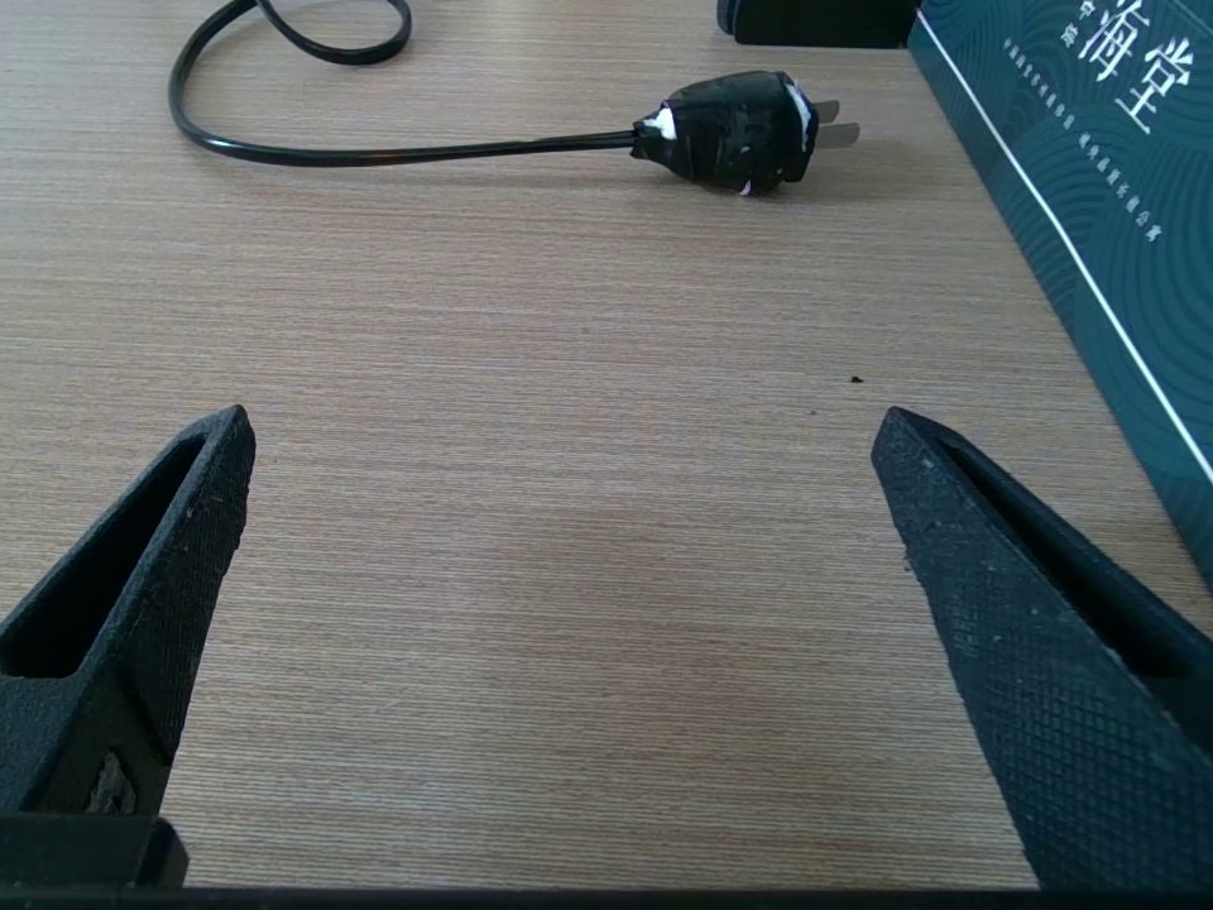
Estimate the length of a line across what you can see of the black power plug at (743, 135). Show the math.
Physical size ≈ 3.2 cm
Edges: (729, 75), (758, 193)
Size in the image = √((758 − 729)² + (193 − 75)²) = 122 px
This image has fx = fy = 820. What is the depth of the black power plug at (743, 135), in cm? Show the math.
Depth = focal length × physical size ÷ size in the image = 820 × 3.2 ÷ 122 = 21.5 cm
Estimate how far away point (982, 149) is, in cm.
22.8
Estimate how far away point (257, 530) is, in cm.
15.2
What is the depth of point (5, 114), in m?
0.25
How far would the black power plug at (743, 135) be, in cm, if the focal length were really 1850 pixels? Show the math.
Depth = focal length × physical size ÷ size in the image = 1850 × 3.2 ÷ 122 = 48.5 cm
